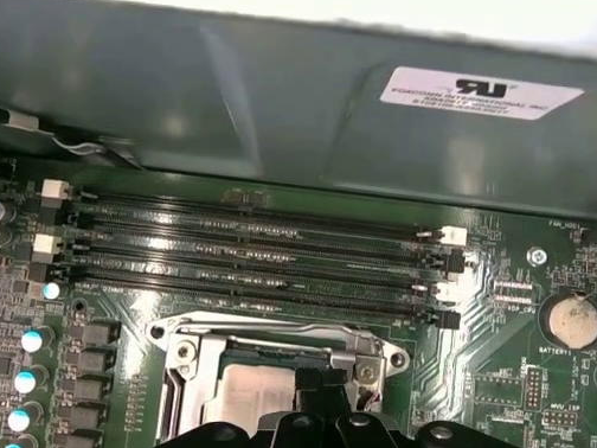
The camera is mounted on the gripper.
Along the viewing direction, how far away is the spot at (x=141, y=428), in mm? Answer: 180 millimetres
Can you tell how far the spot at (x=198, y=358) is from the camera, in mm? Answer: 178 millimetres
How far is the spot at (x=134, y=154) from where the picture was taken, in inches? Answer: 7.0 inches
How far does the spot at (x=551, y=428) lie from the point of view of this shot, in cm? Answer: 18.6 centimetres
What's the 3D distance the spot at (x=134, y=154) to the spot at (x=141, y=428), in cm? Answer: 10.5 centimetres
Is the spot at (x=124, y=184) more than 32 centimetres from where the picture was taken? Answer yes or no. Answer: No
